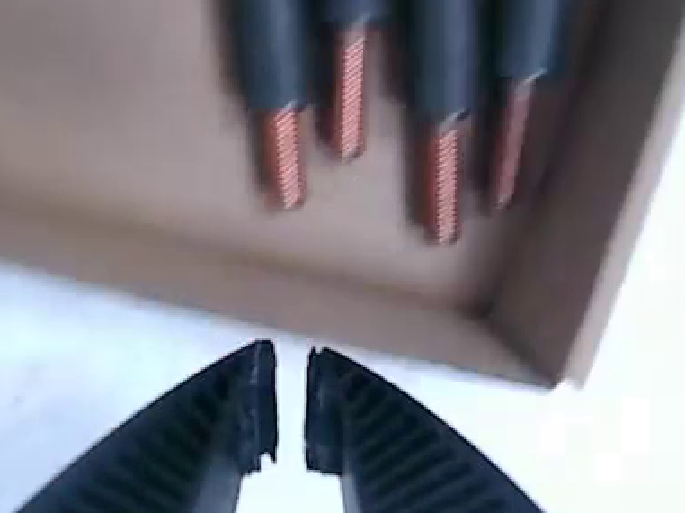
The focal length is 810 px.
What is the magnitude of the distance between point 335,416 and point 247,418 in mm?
13

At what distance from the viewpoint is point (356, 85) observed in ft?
0.618

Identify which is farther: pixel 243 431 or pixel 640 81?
pixel 640 81

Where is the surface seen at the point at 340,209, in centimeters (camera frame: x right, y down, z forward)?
(0.0, -1.2, 20.3)

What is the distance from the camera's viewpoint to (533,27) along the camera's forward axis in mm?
182

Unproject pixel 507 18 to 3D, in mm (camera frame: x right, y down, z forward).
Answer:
(37, -53, 183)

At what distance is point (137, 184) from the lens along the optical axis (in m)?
0.199

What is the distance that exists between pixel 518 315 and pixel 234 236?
0.072 meters

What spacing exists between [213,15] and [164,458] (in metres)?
0.120

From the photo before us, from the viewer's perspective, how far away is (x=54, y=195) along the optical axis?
0.198 meters

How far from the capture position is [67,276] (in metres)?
0.169

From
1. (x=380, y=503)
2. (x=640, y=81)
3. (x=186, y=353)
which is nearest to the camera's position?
(x=380, y=503)

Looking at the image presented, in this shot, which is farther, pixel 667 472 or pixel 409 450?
pixel 667 472

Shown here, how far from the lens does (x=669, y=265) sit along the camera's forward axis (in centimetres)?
21.6

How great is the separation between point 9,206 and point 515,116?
4.87 inches

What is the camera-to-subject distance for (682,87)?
165mm

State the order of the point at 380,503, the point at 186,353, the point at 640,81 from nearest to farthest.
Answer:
the point at 380,503 < the point at 640,81 < the point at 186,353

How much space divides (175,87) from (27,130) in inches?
1.47

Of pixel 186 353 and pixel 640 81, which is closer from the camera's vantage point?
pixel 640 81

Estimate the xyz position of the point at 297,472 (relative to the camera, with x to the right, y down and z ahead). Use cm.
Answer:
(-1.2, 5.9, 22.3)

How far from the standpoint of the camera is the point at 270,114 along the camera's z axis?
0.606ft

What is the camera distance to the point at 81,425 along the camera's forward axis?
0.215 m

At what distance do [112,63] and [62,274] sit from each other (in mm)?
55
